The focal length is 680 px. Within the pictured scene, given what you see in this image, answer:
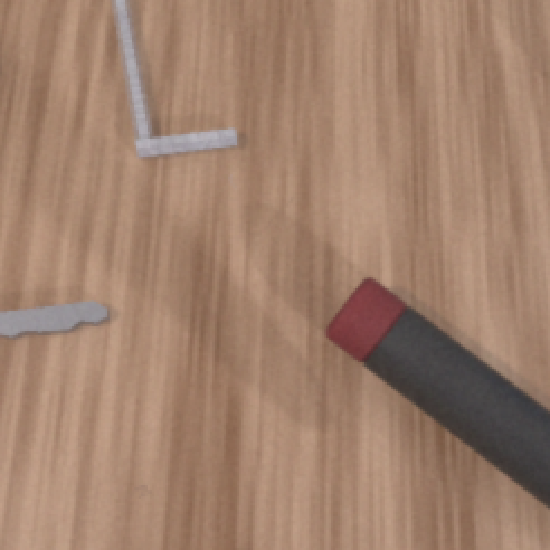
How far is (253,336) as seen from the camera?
0.167m

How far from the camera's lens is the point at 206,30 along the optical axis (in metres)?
0.201

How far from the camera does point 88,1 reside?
0.201 m

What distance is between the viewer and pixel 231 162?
18.5cm

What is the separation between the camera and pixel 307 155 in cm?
18.9

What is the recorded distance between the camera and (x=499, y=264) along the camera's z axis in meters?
0.182

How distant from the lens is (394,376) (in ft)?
0.504
